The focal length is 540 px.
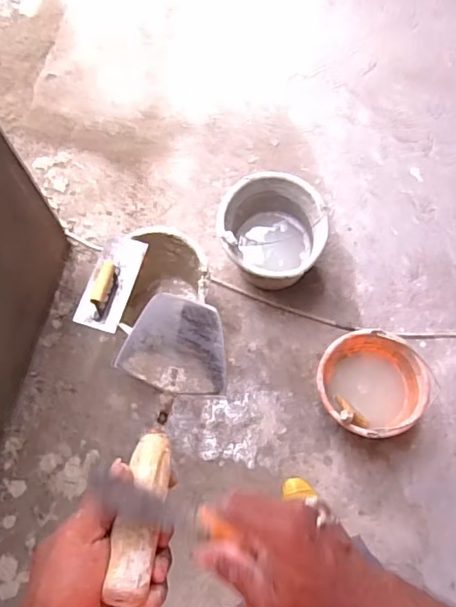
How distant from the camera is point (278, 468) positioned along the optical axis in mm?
1298

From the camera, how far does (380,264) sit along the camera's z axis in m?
1.485

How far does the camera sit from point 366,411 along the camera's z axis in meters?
1.256

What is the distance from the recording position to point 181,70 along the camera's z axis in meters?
1.828

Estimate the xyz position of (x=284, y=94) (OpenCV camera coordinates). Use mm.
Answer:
(179, -651, 1763)

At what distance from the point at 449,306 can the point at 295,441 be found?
1.815 feet

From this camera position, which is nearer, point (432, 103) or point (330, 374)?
point (330, 374)

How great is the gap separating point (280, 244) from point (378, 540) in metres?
0.788

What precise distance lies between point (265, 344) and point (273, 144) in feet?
2.121

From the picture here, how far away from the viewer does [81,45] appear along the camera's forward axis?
1.880 metres

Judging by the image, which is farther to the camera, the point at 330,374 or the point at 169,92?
the point at 169,92

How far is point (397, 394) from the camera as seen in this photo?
126.7cm

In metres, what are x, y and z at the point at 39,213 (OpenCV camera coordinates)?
(-0.446, -0.209, 1.320)

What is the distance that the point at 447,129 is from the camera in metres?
1.682

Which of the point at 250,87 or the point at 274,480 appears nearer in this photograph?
the point at 274,480

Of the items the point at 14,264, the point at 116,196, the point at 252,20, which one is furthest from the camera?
the point at 252,20

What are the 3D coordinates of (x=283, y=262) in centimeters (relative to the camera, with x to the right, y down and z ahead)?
(15.3, -10.7, 149.2)

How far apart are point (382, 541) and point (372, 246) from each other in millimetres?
783

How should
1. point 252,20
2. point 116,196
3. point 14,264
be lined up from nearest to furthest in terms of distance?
point 14,264 < point 116,196 < point 252,20

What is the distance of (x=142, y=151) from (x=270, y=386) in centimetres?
83.1

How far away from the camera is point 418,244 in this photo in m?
1.526

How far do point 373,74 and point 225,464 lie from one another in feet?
4.237

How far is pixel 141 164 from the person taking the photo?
1680 millimetres
